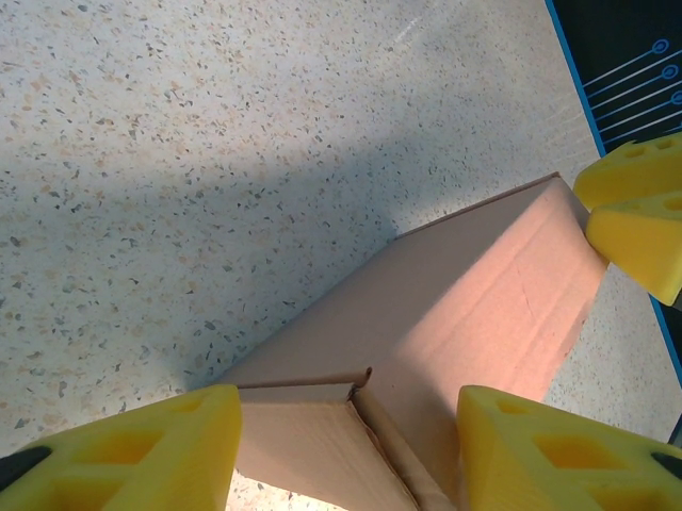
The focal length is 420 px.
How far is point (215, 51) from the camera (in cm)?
20.9
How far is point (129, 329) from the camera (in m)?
0.15
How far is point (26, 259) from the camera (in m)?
0.14
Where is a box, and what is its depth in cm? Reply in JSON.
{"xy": [480, 297], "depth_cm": 11.8}
